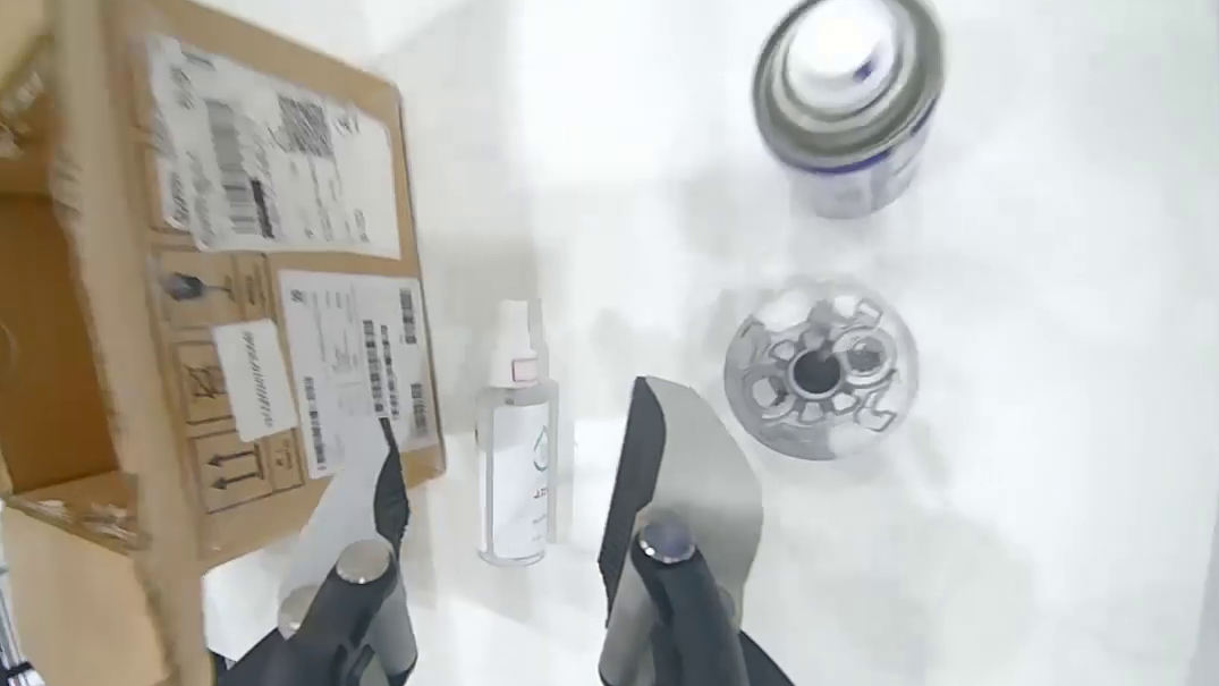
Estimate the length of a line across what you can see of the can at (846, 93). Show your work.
True size ≈ 4.3 cm
Edges: (757, 64), (930, 121)
Apparent size = √((930 - 757)² + (121 - 64)²) = 182 px
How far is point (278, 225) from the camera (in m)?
0.259
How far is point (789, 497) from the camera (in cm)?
25.1
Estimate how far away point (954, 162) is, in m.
0.195
